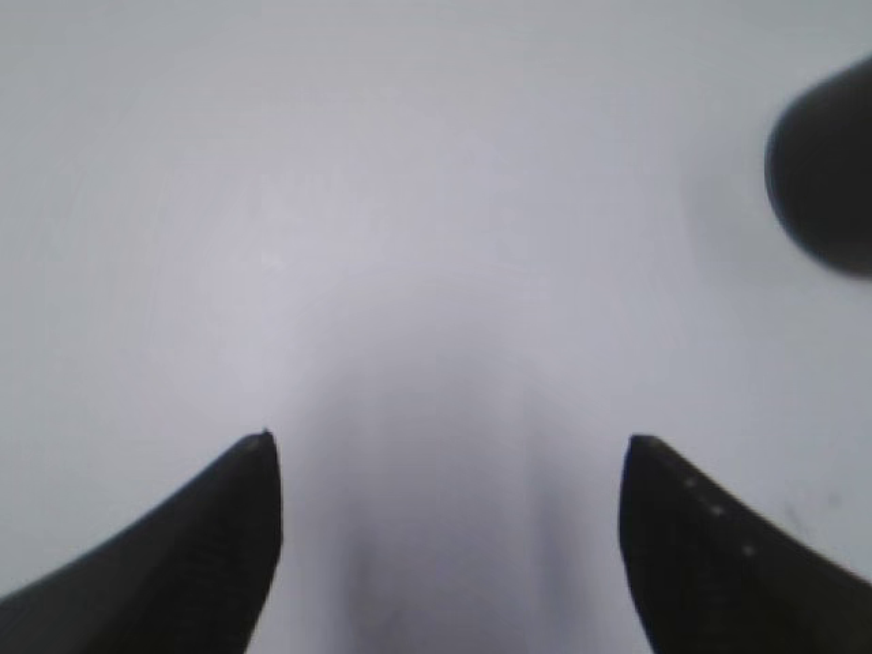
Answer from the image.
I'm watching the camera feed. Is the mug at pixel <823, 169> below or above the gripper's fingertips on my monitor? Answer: In the frame, the mug at pixel <823, 169> is above the gripper's fingertips.
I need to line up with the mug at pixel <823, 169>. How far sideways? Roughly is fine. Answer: 141 millimeters to the right to line up with the mug at pixel <823, 169>.
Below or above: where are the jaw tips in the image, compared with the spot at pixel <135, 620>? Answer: In the image, the jaw tips are above the spot at pixel <135, 620>.
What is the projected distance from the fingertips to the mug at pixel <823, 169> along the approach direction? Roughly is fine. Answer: Around 155 millimeters to go.
